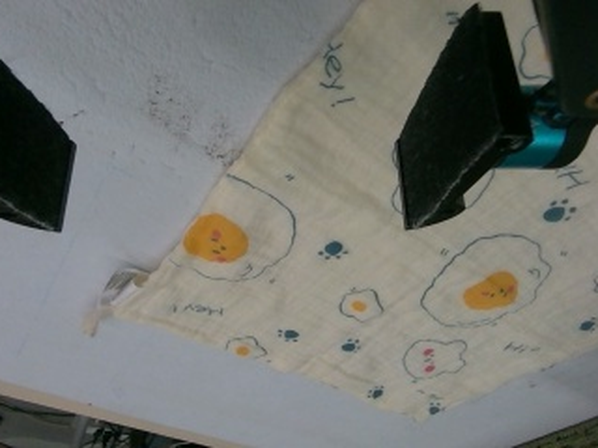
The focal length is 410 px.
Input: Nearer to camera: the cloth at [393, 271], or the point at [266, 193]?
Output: point at [266, 193]
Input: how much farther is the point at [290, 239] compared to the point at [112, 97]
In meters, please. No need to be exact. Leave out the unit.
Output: 0.06
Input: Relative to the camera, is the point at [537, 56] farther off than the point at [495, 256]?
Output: no
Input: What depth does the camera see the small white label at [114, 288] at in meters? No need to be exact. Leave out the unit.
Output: 0.24
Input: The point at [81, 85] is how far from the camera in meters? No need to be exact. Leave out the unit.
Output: 0.16
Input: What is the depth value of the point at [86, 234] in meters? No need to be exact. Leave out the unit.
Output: 0.21
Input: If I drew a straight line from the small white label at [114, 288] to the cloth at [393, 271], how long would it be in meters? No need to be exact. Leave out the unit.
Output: 0.17
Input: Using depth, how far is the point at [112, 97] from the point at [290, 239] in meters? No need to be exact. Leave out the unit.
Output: 0.11
